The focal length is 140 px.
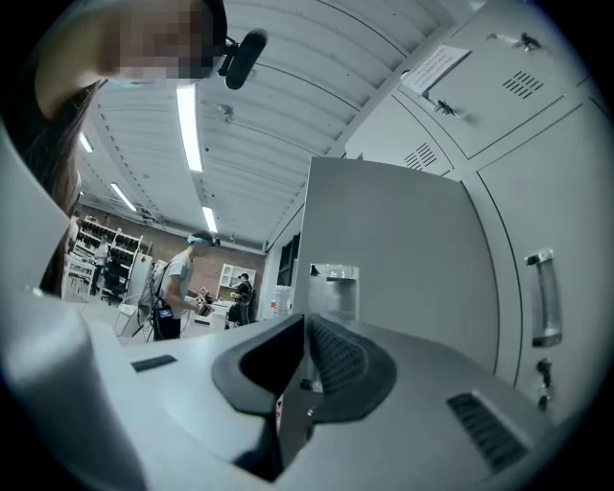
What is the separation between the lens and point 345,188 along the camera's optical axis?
0.14 meters

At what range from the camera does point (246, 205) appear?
283.9 cm

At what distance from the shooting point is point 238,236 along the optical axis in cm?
437.0

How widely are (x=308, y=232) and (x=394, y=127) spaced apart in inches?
17.66

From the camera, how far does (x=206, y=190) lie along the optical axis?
241.9 centimetres

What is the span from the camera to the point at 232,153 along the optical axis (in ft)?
5.59

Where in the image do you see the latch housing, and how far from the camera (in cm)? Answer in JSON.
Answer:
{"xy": [334, 289], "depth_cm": 12.3}

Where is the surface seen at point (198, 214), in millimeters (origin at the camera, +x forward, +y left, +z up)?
(3131, 2735, 722)

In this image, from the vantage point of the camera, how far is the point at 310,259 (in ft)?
0.42

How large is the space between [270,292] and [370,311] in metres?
3.74

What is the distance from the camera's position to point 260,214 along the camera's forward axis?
10.200 ft

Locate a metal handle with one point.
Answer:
(544, 297)

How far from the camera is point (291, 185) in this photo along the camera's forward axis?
227.5 cm

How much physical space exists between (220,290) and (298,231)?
300.7cm

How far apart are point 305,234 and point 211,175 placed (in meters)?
2.75

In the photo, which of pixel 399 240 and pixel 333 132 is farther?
pixel 333 132

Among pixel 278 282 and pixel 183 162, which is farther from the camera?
pixel 278 282

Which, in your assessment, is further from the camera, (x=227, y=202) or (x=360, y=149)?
(x=227, y=202)

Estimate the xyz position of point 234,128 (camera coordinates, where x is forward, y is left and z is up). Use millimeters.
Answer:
(1364, 858, 1371)
